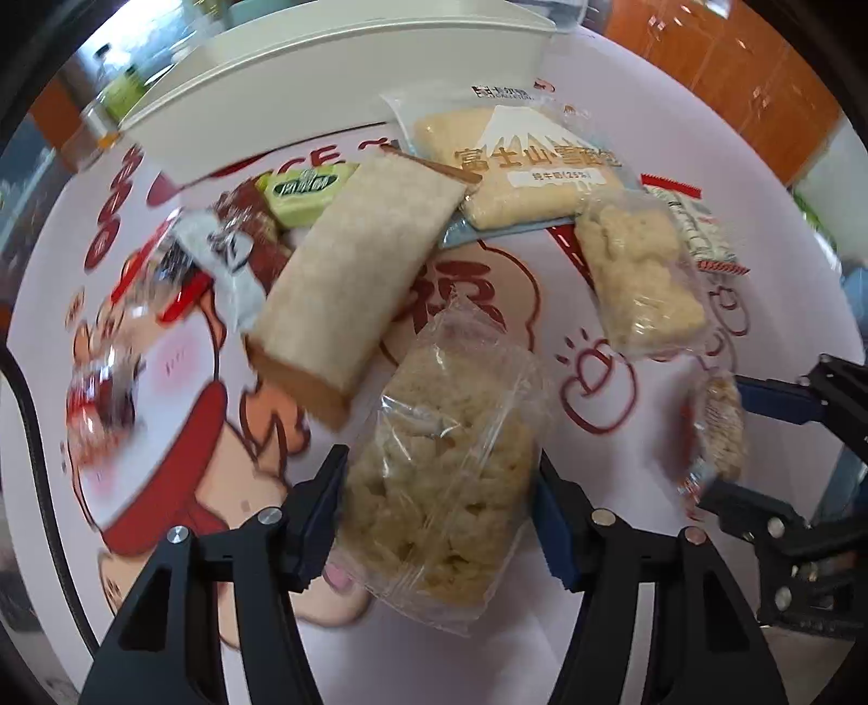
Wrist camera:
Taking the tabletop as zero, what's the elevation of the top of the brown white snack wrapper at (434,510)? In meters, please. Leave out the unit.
0.036
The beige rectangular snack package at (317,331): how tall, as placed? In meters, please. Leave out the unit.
0.032
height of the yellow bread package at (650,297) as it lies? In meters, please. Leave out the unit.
0.033
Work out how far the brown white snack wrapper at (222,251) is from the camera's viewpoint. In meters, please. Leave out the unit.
0.131
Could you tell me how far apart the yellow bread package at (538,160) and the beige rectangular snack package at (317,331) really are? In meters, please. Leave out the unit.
0.142
